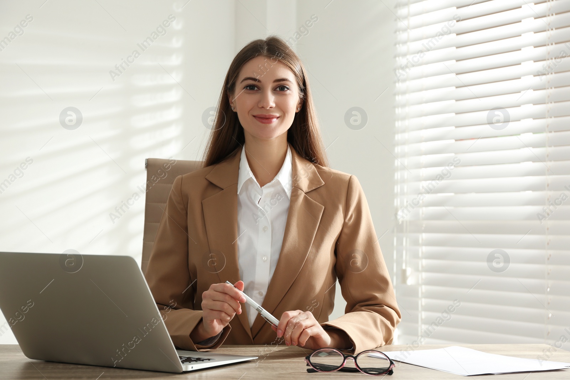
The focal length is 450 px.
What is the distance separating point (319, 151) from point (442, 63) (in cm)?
109

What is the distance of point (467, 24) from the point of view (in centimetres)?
219

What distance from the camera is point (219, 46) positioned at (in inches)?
117

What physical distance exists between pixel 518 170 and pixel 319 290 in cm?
120

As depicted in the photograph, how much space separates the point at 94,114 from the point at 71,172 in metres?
0.33

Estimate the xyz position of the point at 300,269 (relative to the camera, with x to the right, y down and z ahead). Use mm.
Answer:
(45, 234, 1312)

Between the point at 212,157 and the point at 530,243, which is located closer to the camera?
the point at 212,157

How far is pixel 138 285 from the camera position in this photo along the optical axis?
29.2 inches

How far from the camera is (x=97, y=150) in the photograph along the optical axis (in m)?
2.28

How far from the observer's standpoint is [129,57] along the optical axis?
243 cm

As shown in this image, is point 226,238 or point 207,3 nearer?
point 226,238

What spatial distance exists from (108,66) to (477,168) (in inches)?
76.0

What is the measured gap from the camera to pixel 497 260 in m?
2.04

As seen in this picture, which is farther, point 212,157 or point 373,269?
point 212,157

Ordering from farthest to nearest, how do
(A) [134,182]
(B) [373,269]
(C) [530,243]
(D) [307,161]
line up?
(A) [134,182] → (C) [530,243] → (D) [307,161] → (B) [373,269]

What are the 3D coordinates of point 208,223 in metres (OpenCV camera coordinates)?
(-0.24, 0.10, 1.38)

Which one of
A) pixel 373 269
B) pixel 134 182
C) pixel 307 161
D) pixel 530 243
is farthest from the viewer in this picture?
pixel 134 182

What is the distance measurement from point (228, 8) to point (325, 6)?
693mm

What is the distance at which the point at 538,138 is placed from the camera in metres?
1.93

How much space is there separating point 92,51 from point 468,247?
2102mm

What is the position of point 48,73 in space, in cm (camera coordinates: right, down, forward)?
(-110, -54, 207)

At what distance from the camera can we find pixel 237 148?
5.25ft

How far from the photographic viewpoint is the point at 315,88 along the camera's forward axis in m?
2.79
